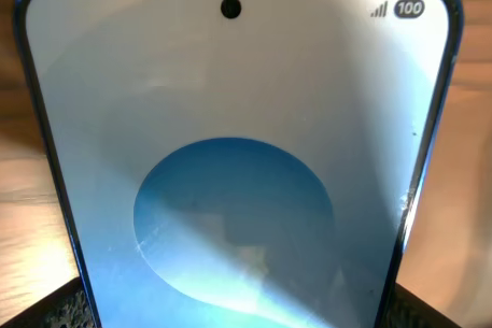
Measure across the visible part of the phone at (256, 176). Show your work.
Physical size ≈ 7.7 cm
Edge pixels: (52, 176), (421, 177)
Apparent size = √((421 - 52)² + (177 - 176)²) = 369 px
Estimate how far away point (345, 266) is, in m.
0.081
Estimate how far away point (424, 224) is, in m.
0.290
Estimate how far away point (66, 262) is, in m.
0.141
